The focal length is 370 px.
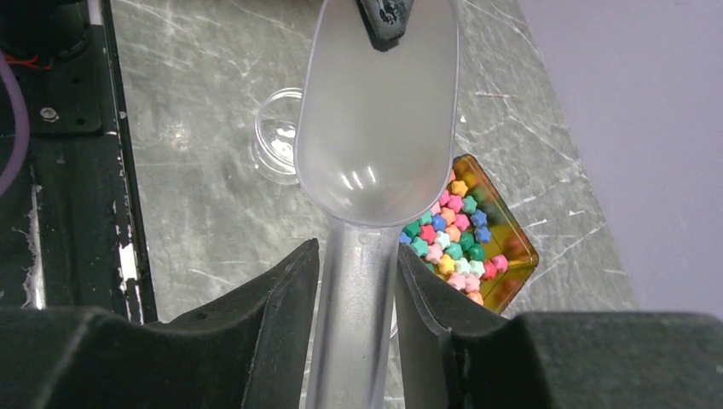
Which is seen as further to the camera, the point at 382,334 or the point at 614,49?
the point at 614,49

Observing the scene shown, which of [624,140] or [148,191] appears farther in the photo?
[624,140]

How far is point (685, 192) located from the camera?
561 mm

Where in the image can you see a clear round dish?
[272, 137]

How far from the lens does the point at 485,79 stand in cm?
61.9

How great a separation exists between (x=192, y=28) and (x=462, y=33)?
1.412ft

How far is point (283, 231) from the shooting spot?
384 mm

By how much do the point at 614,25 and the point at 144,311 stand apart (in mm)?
779

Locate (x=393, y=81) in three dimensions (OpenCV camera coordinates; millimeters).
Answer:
(10, -50, 152)

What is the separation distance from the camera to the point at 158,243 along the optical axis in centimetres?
32.8

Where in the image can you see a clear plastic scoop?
[376,128]

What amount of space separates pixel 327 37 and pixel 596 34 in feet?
2.228

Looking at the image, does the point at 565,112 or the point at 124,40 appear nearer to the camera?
the point at 124,40

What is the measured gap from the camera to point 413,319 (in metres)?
0.082

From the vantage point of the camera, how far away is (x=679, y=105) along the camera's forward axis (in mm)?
555

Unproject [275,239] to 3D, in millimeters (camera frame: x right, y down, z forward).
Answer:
(-94, 37, 378)

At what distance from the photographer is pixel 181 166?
356 millimetres

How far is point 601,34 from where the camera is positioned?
0.633 meters

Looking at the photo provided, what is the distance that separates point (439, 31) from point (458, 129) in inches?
16.48
